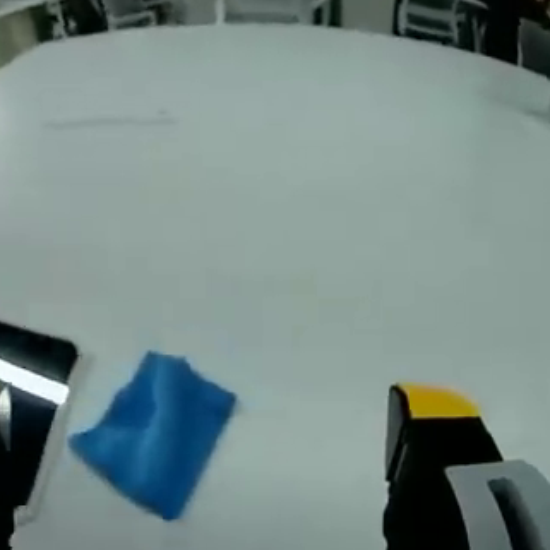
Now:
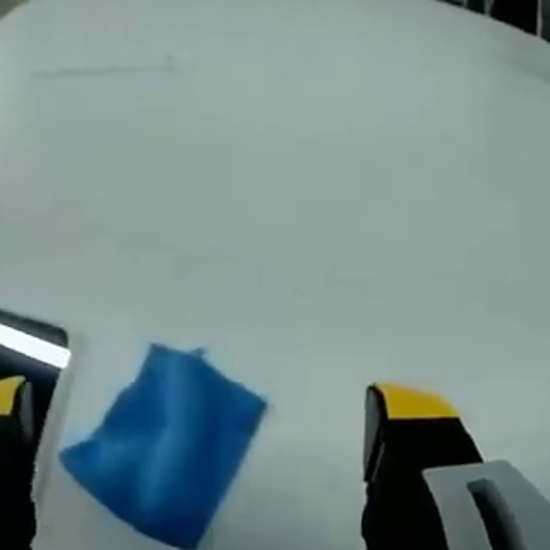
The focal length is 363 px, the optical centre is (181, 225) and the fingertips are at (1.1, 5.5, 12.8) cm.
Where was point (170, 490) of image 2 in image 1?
[157, 471]
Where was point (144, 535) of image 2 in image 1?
[137, 507]
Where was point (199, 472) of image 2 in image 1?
[180, 455]
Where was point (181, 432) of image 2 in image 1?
[167, 423]
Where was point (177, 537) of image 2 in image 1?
[163, 509]
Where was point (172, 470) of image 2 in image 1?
[158, 454]
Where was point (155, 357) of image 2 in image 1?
[148, 362]
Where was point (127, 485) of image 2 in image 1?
[124, 466]
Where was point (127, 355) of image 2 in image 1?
[127, 360]
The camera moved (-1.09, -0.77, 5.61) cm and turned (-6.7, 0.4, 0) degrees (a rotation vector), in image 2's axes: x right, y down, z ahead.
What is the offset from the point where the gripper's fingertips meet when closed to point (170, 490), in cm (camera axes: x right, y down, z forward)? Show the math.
Same point in image 1: (157, 471)
Lens distortion: too large to triangulate
Depth ≈ 15.3 cm
Right of the camera ≈ -0.6 cm
Down from the camera ≈ 13.9 cm
From the fingertips = (right, down, depth) - fingertips = (-0.6, 13.9, 15.3) - (1.1, 5.5, 12.8) = (-1.7, 8.4, 2.5) cm
Between the fingers? no
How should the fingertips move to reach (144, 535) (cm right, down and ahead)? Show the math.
Same point in image 1: (137, 507)
Lens distortion: too large to triangulate
Depth ≈ 14.1 cm
Right of the camera ≈ -2.0 cm
Down from the camera ≈ 16.7 cm
From the fingertips = (right, down, depth) - fingertips = (-2.0, 16.7, 14.1) - (1.1, 5.5, 12.8) = (-3.1, 11.2, 1.3) cm
Between the fingers? no
